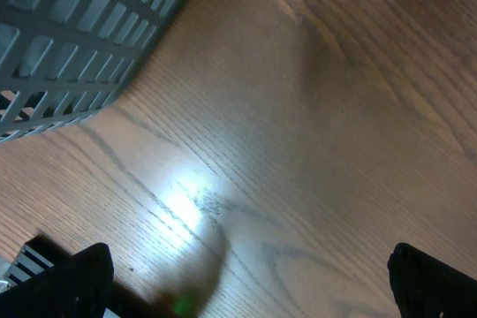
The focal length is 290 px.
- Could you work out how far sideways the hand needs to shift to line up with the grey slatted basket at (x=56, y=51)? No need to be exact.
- Lining my fingers up with the grey slatted basket at (x=56, y=51) takes a sideways move of 0.11 metres left.
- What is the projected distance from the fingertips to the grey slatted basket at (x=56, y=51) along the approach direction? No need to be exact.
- Looking down the gripper's axis, the fingertips are behind the grey slatted basket at (x=56, y=51) by 0.11 metres.
